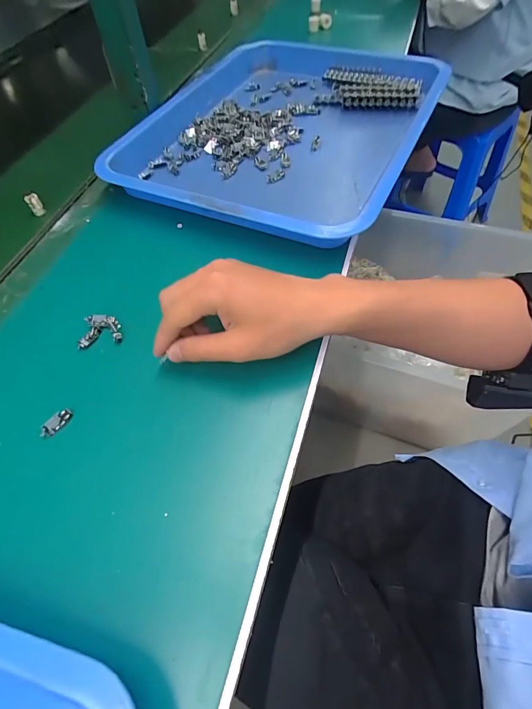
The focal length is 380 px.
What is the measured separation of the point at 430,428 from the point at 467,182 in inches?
35.55

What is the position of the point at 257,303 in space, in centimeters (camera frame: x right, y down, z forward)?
(-0.6, -3.6, 27.4)

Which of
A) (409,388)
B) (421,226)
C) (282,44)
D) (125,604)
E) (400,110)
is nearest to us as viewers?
(125,604)

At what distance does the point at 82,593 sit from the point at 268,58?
792 mm

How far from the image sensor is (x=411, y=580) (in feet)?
1.11

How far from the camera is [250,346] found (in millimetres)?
283

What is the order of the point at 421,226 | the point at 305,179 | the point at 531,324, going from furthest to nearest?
the point at 421,226, the point at 305,179, the point at 531,324

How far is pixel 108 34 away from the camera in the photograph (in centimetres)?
45.9

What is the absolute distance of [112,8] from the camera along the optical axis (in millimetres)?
433

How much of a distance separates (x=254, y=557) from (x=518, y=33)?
120.3cm

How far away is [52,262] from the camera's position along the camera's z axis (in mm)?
422

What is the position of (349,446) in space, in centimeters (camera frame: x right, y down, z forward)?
(23.9, 26.2, 106.8)

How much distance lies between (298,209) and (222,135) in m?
0.17

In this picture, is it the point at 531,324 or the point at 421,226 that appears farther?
the point at 421,226

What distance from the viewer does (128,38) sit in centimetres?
46.6

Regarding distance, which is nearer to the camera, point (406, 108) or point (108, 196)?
point (108, 196)

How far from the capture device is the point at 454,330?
0.32 meters

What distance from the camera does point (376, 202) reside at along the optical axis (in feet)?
1.26

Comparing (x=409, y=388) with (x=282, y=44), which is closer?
(x=282, y=44)

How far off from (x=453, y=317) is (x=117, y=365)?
0.958 feet

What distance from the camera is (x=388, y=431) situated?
103.0 cm

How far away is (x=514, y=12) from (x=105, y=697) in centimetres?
124.4

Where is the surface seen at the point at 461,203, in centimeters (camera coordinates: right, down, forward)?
(69.9, -53.6, 135.3)
